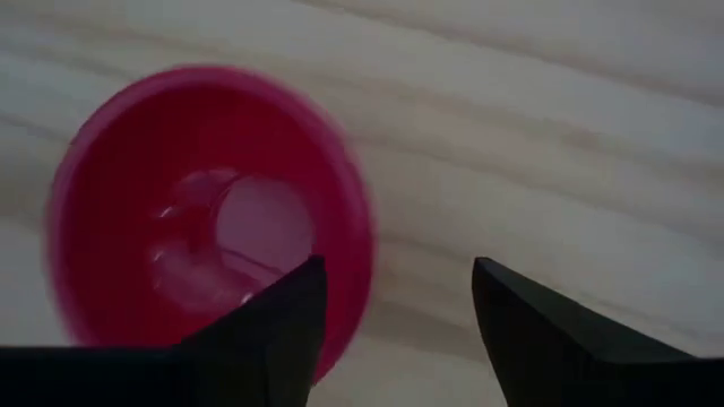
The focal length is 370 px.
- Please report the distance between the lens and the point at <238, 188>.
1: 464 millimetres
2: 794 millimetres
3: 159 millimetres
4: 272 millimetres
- 3
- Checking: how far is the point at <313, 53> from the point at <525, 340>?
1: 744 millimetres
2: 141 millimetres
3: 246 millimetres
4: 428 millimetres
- 2
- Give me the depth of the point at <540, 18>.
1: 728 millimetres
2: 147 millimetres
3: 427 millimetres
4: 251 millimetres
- 2
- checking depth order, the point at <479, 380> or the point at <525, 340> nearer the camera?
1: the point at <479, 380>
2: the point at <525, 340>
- 2
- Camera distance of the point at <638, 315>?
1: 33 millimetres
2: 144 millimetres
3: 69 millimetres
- 2
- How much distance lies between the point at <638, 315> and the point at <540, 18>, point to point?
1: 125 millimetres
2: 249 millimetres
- 1
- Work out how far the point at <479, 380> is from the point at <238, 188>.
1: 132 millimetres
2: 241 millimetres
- 1
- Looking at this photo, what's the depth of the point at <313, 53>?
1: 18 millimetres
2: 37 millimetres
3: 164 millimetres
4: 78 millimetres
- 3
